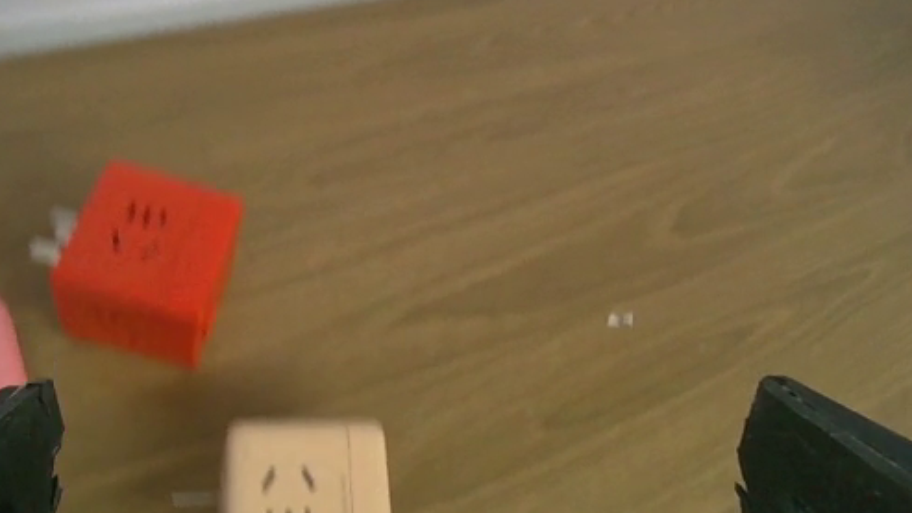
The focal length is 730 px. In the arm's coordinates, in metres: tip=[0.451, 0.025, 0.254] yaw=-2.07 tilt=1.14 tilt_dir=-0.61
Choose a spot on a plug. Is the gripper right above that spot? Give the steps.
Plug: at (306, 484)
Going straight down, the gripper lands: below the picture
Error right in the picture ~ 0.008 m
Error up in the picture ~ 0.040 m
Picture right, in the arm's axes = (cos(yaw), sin(yaw)) = (cos(-2.07), sin(-2.07)) = (-0.479, -0.878)
Picture up, in the arm's axes = (-sin(yaw), cos(yaw)) = (0.878, -0.479)
Move = error right * picture right + error up * picture up = 0.008 * (-0.479, -0.878) + 0.040 * (0.878, -0.479) = (0.031, -0.026) m
New position = tip + move = (0.451, 0.025) + (0.031, -0.026) = (0.482, -0.001) m
Distance to move = sqrt(0.031**2 + (-0.026)**2) = 0.040 m
Lined up (within 0.02 m)? 0.040 >= 0.02, so no
